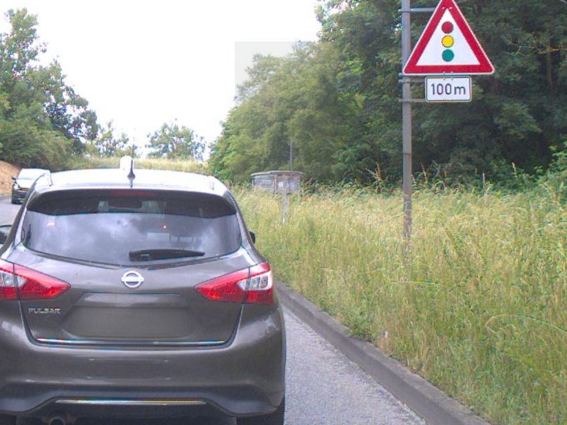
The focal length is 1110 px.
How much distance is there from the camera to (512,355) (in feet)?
22.8

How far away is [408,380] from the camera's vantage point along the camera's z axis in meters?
7.87

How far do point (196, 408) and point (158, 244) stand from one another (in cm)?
84

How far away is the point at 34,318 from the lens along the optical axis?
5768 mm

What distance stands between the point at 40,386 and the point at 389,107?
33.2 meters

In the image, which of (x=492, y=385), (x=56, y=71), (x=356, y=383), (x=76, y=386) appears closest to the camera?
(x=76, y=386)

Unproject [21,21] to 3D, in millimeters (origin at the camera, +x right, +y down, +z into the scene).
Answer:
(-18371, -12816, 76471)

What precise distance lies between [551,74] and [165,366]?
28.7 metres

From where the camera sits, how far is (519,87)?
35073 millimetres

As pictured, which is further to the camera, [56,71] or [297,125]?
[56,71]

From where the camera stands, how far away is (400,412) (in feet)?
24.6

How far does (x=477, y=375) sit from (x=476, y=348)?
20 cm

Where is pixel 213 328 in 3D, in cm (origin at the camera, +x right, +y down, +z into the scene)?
(-36, 58, 582)

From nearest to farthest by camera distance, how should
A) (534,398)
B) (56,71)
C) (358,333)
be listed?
(534,398) → (358,333) → (56,71)

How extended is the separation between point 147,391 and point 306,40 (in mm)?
43382

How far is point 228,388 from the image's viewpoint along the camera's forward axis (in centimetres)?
577

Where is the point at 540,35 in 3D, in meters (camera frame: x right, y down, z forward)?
(6.82, -4.54, 30.56)

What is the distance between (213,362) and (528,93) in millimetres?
27619

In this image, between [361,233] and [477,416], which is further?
[361,233]

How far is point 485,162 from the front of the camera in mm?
30281

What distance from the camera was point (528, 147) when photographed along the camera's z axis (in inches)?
1282

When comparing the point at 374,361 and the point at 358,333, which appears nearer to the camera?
the point at 374,361

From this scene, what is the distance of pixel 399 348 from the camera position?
8.89 meters
